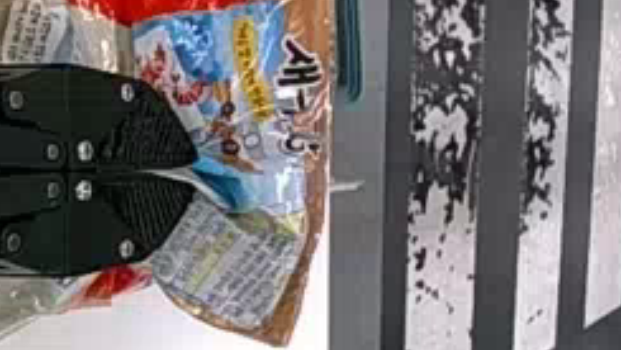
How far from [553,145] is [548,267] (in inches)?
22.47

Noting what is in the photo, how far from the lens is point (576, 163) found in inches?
100.80

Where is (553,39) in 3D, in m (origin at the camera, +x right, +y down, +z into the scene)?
(1.071, -0.597, 2.311)

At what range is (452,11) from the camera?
1845 mm

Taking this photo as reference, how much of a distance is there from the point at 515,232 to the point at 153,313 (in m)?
2.045

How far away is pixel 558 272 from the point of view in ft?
8.329

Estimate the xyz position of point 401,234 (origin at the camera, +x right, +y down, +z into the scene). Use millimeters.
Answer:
(300, 194, 1770)

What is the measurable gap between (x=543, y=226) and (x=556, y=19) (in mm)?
930

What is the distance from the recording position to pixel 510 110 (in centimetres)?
213.8

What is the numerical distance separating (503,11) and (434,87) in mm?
519

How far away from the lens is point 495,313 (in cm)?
219.3

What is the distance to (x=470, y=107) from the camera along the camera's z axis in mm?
1958

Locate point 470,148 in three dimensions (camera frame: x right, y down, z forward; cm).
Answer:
(59.2, -9.8, 198.0)

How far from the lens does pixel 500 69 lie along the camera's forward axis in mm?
2068

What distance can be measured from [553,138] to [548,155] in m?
0.086

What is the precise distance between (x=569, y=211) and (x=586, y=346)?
839mm

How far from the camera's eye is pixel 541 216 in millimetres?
2380

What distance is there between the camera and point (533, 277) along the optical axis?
7.813ft
